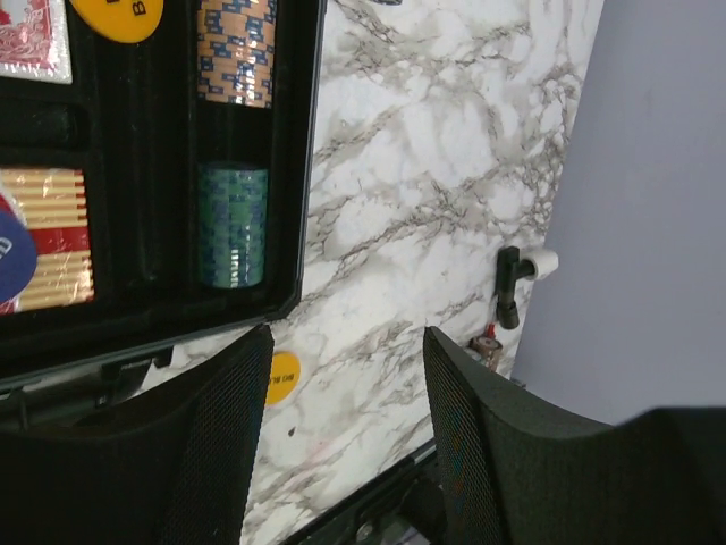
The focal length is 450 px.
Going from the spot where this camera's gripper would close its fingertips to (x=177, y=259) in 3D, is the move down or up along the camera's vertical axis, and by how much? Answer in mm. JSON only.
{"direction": "up", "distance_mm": 29}

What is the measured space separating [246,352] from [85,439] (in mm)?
66

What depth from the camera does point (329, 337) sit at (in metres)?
0.40

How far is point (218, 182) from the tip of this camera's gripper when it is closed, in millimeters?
134

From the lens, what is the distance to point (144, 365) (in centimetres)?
24.3

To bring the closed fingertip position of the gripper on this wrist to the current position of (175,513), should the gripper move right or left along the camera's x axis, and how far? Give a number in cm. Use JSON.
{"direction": "left", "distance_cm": 2.5}

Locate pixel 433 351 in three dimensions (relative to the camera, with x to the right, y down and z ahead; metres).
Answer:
(0.019, 0.020, 0.124)

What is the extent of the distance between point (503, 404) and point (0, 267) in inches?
8.43

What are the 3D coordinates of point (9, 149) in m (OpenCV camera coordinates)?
(-0.153, -0.055, 0.188)

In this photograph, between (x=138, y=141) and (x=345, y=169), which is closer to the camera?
(x=138, y=141)

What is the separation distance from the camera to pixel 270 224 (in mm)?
272

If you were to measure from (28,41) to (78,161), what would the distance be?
4.9cm

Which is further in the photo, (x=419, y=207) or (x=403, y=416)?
(x=403, y=416)

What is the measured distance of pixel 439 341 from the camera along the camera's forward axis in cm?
12.7

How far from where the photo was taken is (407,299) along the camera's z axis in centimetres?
46.8

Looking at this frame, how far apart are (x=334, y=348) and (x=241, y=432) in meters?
0.30

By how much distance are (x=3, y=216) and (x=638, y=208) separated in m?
0.68

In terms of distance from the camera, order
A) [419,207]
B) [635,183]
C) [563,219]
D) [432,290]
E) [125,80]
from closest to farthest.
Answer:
1. [125,80]
2. [419,207]
3. [432,290]
4. [635,183]
5. [563,219]

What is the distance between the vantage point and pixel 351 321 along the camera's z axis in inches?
16.45

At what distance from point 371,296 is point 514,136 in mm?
261

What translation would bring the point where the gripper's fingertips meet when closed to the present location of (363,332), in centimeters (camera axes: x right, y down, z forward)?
(0.4, 3.4, 28.6)

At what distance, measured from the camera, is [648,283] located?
617 millimetres

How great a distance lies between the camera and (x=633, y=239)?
24.27 inches

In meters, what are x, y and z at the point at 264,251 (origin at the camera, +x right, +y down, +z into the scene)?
(-0.062, -0.016, 0.273)

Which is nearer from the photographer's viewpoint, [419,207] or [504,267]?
[419,207]

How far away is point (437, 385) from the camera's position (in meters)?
0.12

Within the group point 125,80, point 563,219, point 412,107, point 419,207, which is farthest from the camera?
point 563,219
